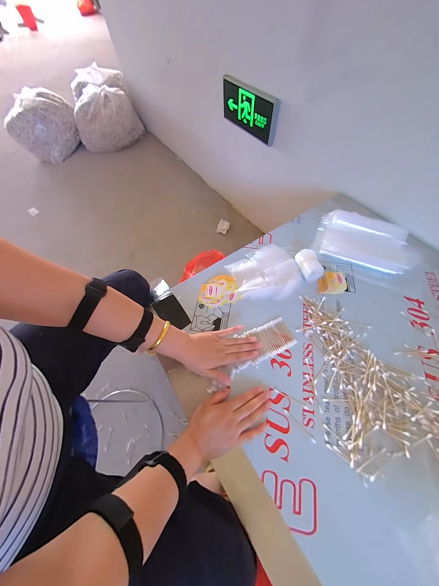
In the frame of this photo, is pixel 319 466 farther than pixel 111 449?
No

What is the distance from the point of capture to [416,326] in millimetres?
486

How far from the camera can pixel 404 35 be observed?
61.7 cm

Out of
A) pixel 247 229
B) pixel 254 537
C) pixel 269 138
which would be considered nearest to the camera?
pixel 254 537

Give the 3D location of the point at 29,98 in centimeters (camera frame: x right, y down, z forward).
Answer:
(-150.7, -154.4, 162.1)

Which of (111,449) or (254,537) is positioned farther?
(111,449)

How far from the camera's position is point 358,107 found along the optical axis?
0.812 metres

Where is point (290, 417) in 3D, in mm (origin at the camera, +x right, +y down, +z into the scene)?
(142, 247, 406)

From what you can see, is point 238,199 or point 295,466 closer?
point 295,466

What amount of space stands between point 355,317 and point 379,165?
0.981 meters

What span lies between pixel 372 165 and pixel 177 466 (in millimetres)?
1436

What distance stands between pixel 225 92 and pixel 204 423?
1312 millimetres

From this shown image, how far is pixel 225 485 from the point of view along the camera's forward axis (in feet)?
1.169

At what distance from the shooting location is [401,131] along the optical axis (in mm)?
898

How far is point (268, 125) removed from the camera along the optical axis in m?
0.855

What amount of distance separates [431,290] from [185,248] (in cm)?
178.1

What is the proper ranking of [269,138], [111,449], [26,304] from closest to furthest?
[26,304]
[111,449]
[269,138]

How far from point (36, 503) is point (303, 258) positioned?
0.640 meters

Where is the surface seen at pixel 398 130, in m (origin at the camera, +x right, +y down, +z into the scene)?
(0.790, -0.718, 0.904)

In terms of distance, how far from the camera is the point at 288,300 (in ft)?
1.724

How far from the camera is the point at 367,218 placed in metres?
0.613

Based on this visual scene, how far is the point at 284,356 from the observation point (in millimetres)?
462

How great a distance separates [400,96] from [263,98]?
20.82 inches
